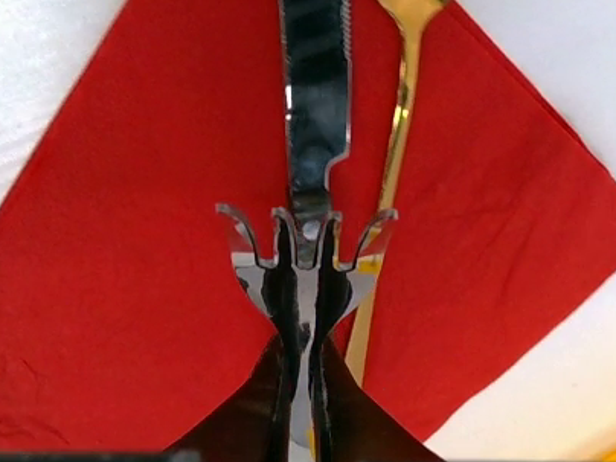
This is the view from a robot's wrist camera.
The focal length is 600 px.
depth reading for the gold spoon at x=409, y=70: 0.161 m.
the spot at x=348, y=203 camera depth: 0.183 m.
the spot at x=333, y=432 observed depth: 0.082 m.
